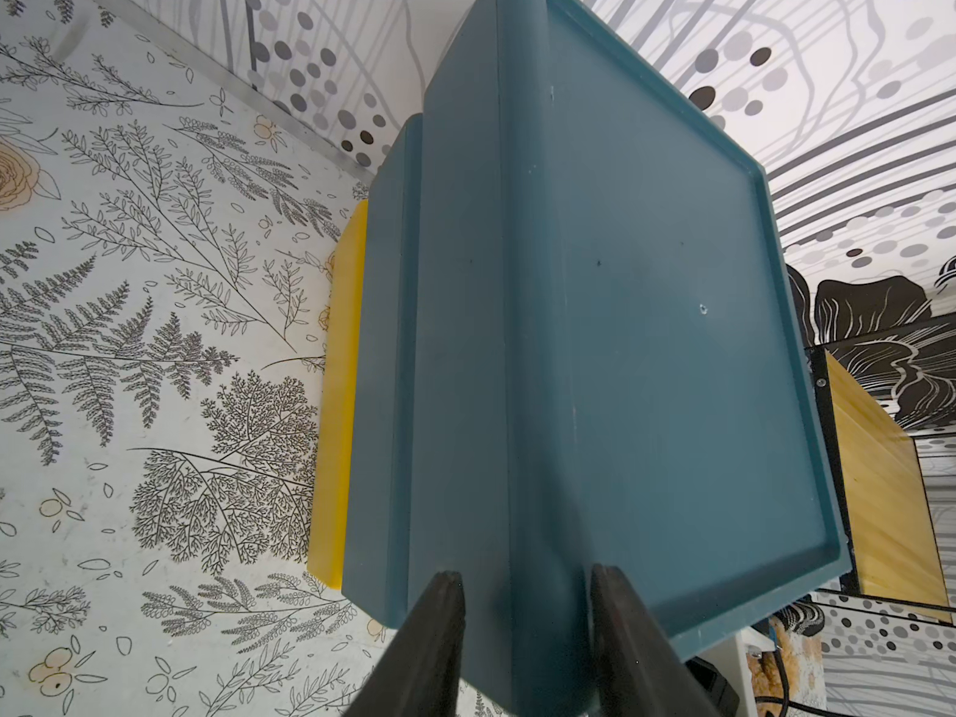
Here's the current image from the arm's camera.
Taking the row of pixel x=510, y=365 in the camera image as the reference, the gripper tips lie below it.
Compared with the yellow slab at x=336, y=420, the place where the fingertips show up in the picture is lower.
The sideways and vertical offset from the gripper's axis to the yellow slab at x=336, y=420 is 10.3 centimetres left and 4.9 centimetres down.
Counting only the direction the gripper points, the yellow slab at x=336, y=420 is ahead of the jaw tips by 12.8 centimetres.
